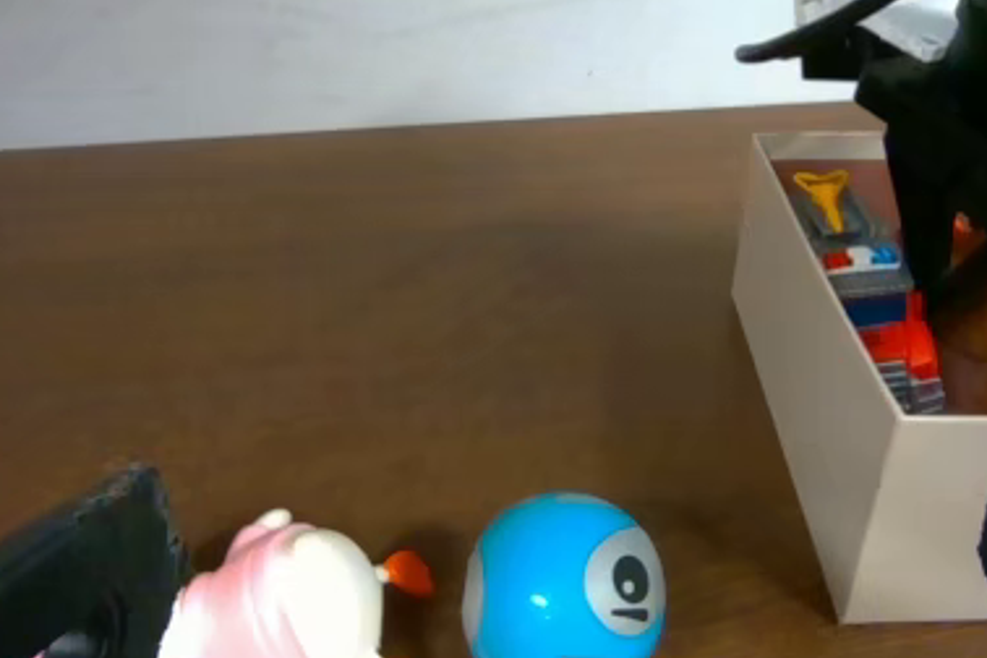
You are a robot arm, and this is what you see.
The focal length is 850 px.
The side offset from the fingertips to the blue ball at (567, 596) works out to 0.005 m left.
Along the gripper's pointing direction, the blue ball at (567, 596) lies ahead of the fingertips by 0.085 m.
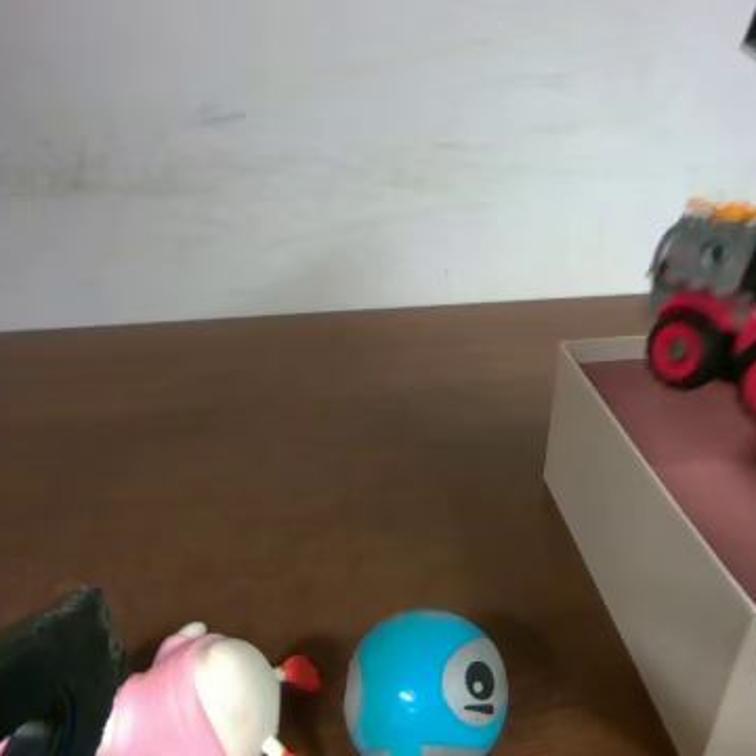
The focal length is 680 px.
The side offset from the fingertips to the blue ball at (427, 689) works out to 0.007 m left.
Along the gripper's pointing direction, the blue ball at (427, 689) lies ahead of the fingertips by 0.086 m.
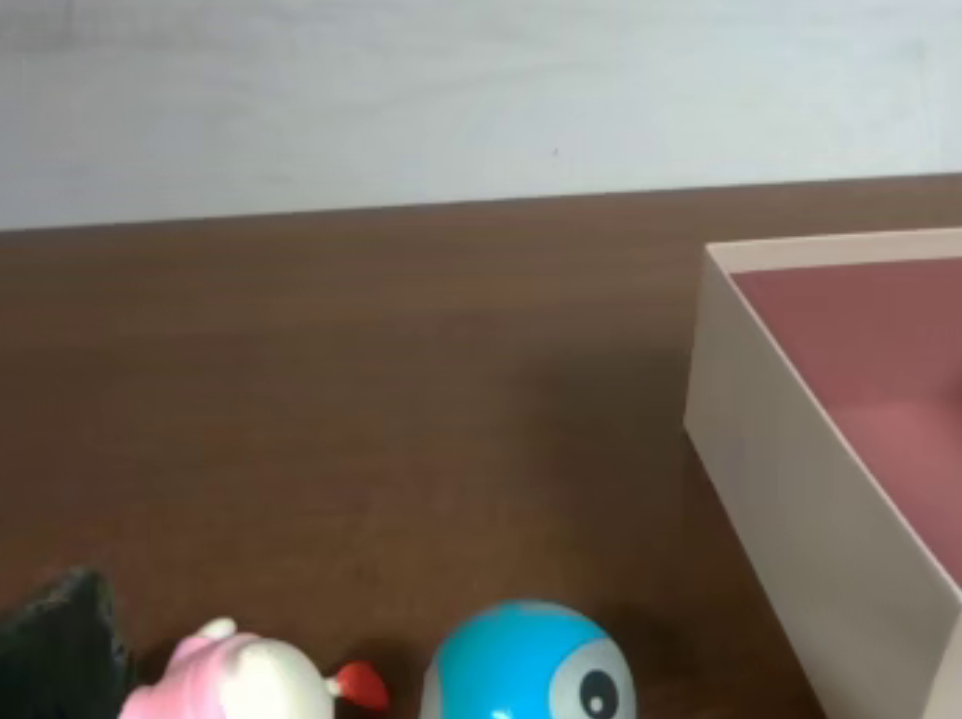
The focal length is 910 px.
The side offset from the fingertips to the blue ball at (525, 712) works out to 0.009 m left.
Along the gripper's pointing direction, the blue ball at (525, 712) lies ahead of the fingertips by 0.085 m.
